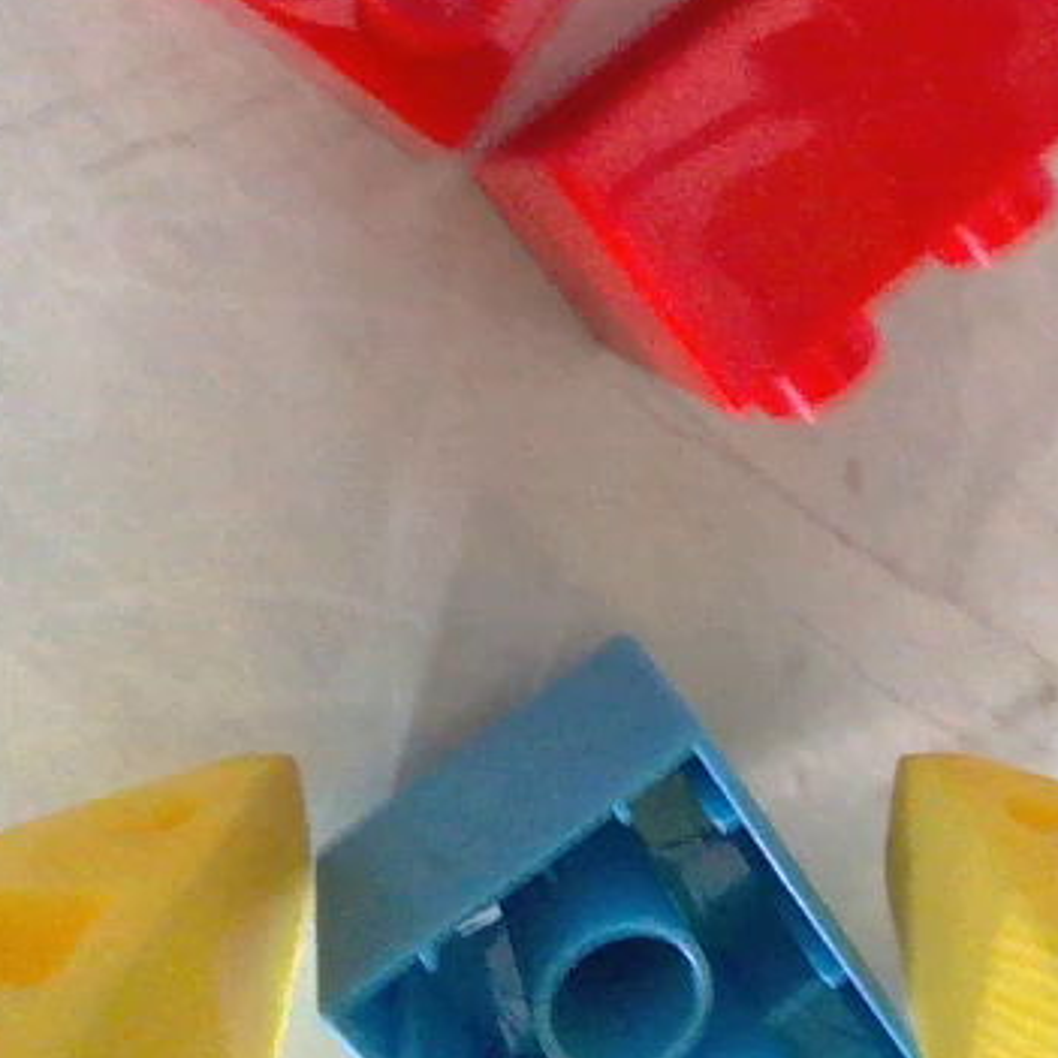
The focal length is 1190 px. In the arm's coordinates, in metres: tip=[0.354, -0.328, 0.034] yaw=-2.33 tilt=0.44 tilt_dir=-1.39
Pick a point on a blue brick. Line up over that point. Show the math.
Blue brick: at (550, 911)
Going straight down, the gripper lands at: (598, 816)
Error right in the picture ≈ -0.006 m
Error up in the picture ≈ -0.002 m
Picture right, in the arm's axes = (cos(yaw), sin(yaw)) = (cos(-2.33), sin(-2.33)) = (-0.688, -0.725)
Picture up, in the arm's axes = (-sin(yaw), cos(yaw)) = (0.725, -0.688)
Move = error right × picture right + error up × picture up = -0.006 × (-0.688, -0.725) + (-0.002) × (0.725, -0.688) = (0.003, 0.006) m
Target = tip + move = (0.354, -0.328) + (0.003, 0.006) = (0.357, -0.322) m
Length of the move = √(0.003² + 0.006²) = 0.007 m
Lined up before moving (within 0.02 m)? 0.007 < 0.02, so yes
